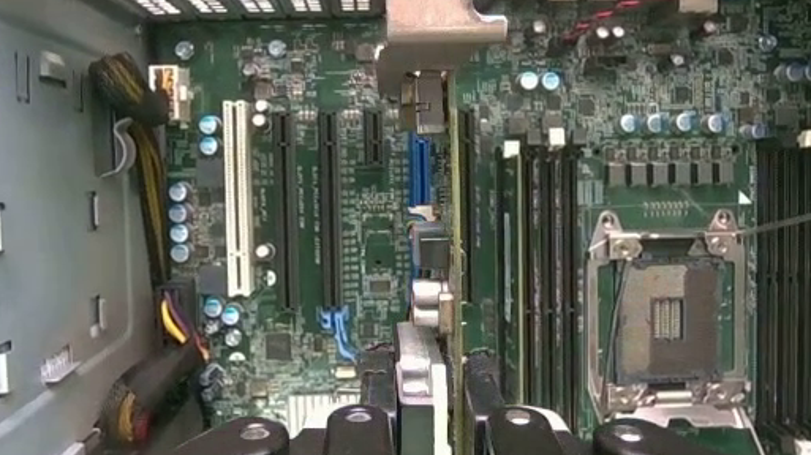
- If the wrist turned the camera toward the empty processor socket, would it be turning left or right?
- right
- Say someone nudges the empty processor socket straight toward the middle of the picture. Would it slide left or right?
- left
